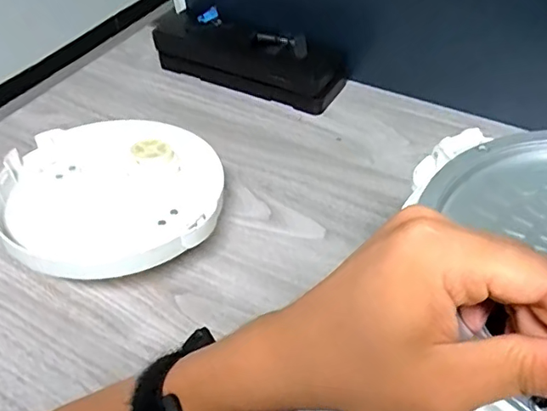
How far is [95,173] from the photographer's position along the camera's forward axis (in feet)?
1.70

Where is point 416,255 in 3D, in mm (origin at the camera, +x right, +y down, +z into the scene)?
(48, 17, 176)

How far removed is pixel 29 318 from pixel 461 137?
37.4 centimetres

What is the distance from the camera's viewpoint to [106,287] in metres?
0.47

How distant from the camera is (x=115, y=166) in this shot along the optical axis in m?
0.52

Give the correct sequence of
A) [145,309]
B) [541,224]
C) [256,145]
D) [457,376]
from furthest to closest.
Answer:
[256,145] → [145,309] → [541,224] → [457,376]

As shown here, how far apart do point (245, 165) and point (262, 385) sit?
0.39 meters

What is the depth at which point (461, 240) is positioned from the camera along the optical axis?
173 millimetres

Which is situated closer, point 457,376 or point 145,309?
point 457,376

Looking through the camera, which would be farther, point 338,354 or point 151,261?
point 151,261

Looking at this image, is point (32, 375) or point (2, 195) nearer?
point (32, 375)

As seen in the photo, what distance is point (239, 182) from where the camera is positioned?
0.55 meters

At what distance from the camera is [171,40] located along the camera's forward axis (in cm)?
67.1

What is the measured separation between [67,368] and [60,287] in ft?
0.25

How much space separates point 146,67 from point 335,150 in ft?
0.96

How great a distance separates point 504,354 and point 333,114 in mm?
490

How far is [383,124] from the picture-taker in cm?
62.1

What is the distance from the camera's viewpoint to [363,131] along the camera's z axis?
0.61 m

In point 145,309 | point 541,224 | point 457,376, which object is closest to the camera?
point 457,376

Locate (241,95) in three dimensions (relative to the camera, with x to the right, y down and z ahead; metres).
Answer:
(-0.039, -0.136, 0.652)

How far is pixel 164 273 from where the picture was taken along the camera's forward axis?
474 millimetres

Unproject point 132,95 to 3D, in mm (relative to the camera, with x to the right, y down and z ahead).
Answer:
(-177, -138, 662)

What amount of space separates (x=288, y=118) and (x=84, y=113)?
9.46 inches
